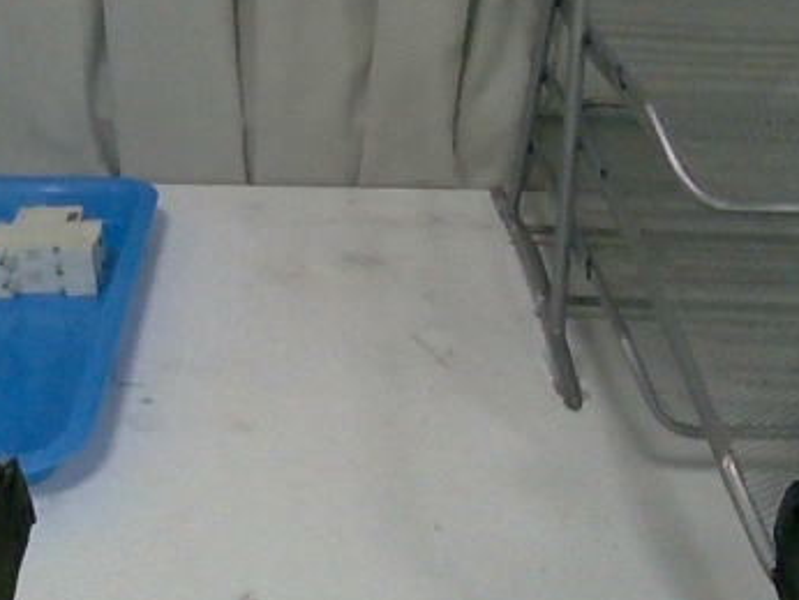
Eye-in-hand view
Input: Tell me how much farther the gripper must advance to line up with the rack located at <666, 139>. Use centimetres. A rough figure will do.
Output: 31 cm
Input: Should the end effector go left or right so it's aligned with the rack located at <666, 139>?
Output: right
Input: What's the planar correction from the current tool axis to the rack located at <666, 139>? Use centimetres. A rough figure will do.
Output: 15 cm right and 8 cm down
